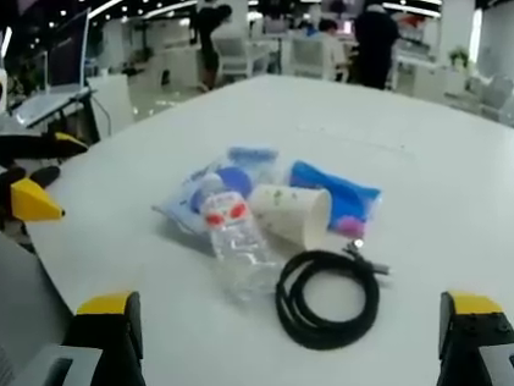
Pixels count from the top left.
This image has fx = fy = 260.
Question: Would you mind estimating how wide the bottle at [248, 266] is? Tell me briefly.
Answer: Looks like 5.2 centimeters.

